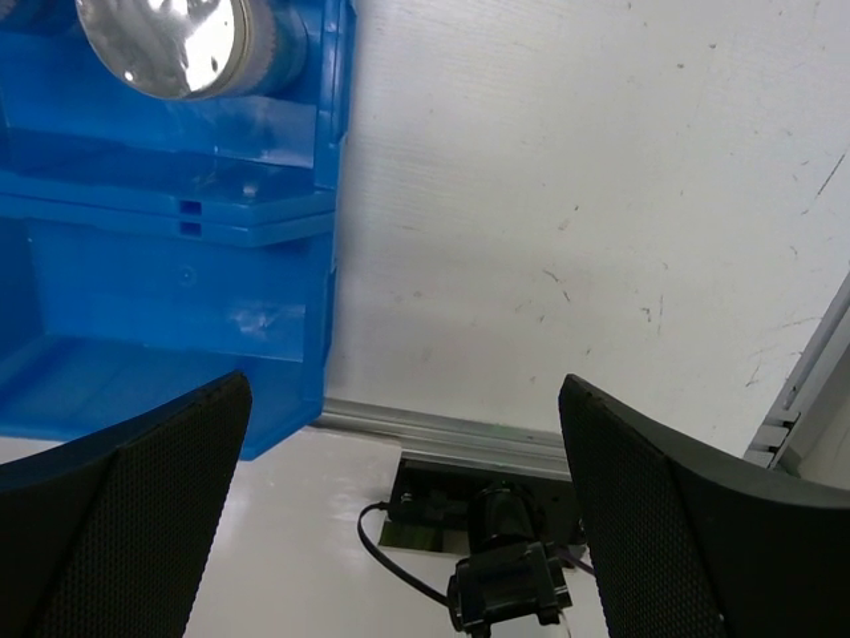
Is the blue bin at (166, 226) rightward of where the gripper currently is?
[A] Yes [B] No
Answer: B
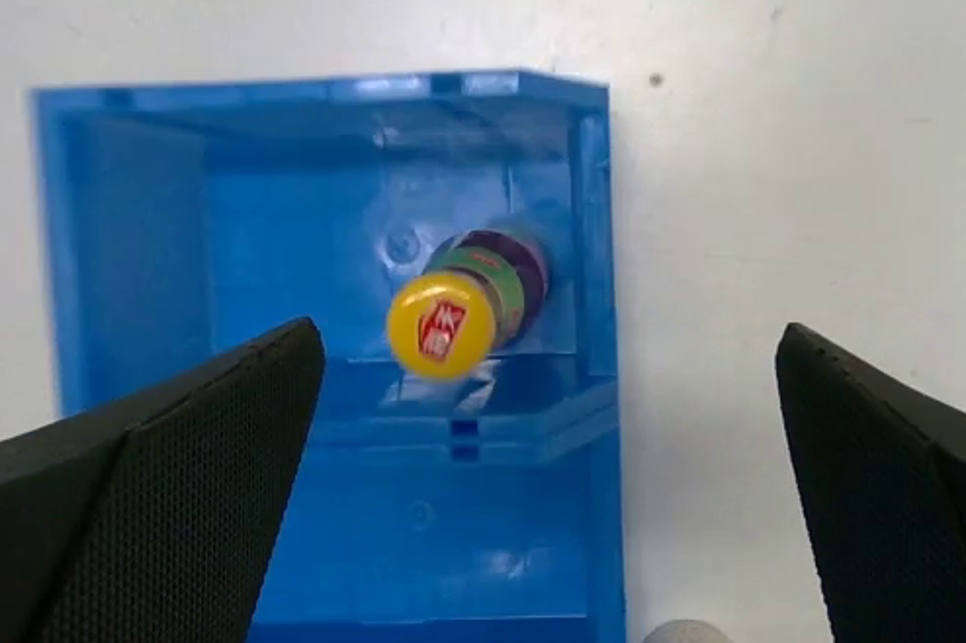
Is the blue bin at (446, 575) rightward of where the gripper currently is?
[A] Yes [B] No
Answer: B
